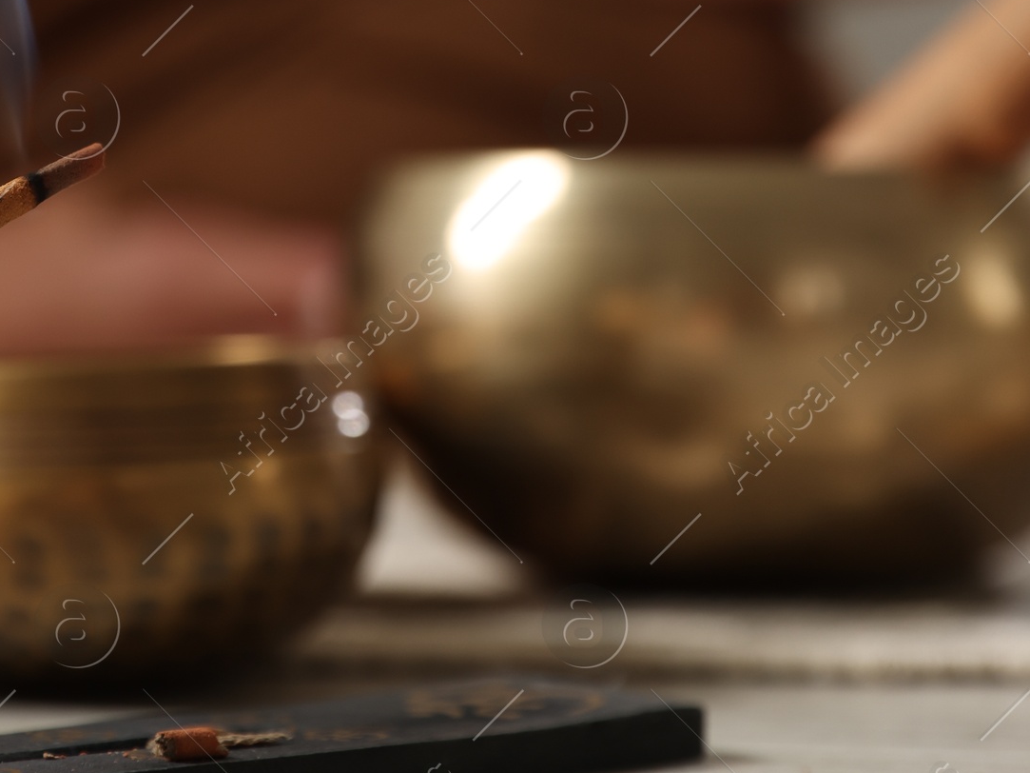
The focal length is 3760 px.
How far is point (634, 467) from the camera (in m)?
0.786
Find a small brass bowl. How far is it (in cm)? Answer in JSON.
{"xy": [103, 508], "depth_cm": 66.8}
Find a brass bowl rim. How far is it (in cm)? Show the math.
Location: (700, 166)
Endpoints: (390, 161), (1015, 170)
Size in pixels = sqrt((1015 - 390)^2 + (170 - 161)^2) = 625 px
Physical size ≈ 13.4 cm
Depth = focal length * physical size / size in pixels = 3760 * 13.4 / 625 = 80.6 cm
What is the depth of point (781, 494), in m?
0.786
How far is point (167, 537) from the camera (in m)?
0.670
